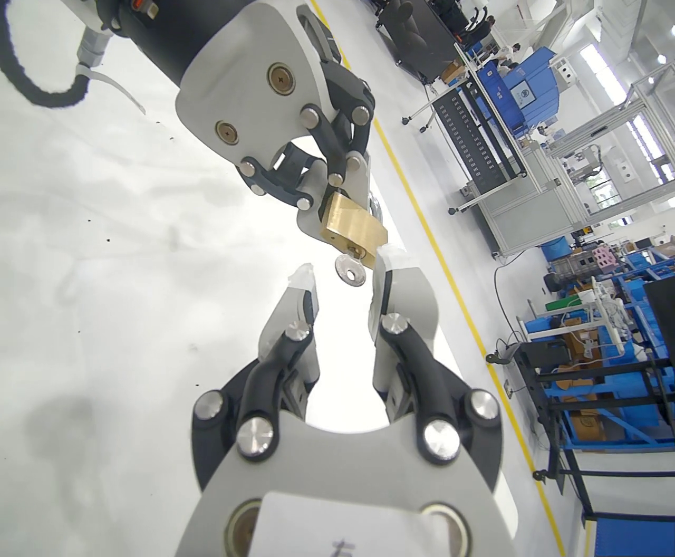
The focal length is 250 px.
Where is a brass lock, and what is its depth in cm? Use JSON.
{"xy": [350, 229], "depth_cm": 14.2}
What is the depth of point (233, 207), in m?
0.29
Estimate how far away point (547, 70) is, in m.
4.10
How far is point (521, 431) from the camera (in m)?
1.95
